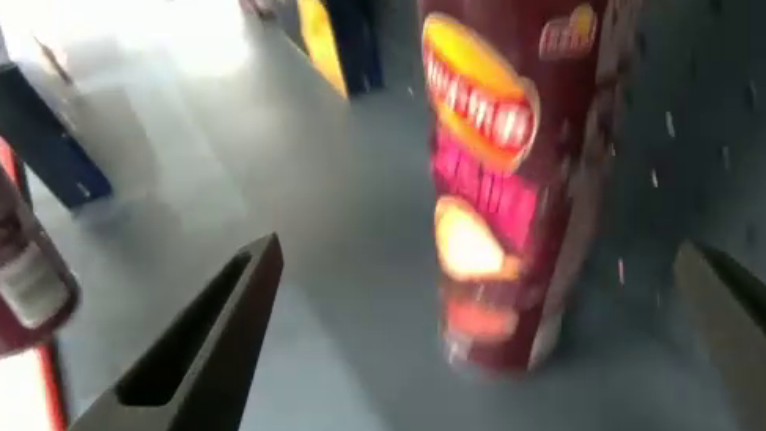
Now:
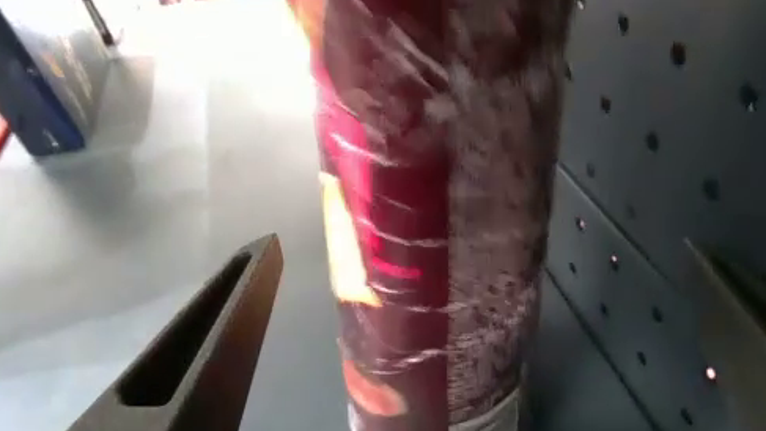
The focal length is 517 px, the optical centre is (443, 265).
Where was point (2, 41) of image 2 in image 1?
[39, 115]
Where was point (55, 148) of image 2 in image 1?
[87, 197]
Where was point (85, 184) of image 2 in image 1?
[133, 225]
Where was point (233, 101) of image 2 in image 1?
[220, 122]
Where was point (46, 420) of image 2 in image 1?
hidden
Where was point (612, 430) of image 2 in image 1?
[611, 321]
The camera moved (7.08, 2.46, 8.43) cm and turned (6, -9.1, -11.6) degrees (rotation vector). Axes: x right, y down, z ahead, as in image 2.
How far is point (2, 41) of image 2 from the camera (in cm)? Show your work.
Same point in image 1: (39, 115)
Lens distortion: small
Without the rotation = (39, 115) rotated by (-6, 9.1, 11.6) degrees = (194, 123)
Shift in x = 194 - 2 = 192 px
Pixels from centre = 194 - 443 = -249 px
Depth = (focal length * move right - pixels from centre * move ahead) / shift = (517 * 7.08 - (-249) * 8.43) / 192 = (3660.36 - (-2099.07)) / 192 = 5759.43 / 192 = 30.0 cm
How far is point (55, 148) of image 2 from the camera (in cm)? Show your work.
Same point in image 1: (87, 197)
Lens distortion: small
Without the rotation = (87, 197) rotated by (-6, 9.1, 11.6) degrees = (213, 199)
Shift in x = 213 - 55 = 158 px
Pixels from centre = 213 - 443 = -230 px
Depth = (focal length * move right - pixels from centre * move ahead) / shift = (517 * 7.08 - (-230) * 8.43) / 158 = (3660.36 - (-1938.9)) / 158 = 5599.26 / 158 = 35.4 cm
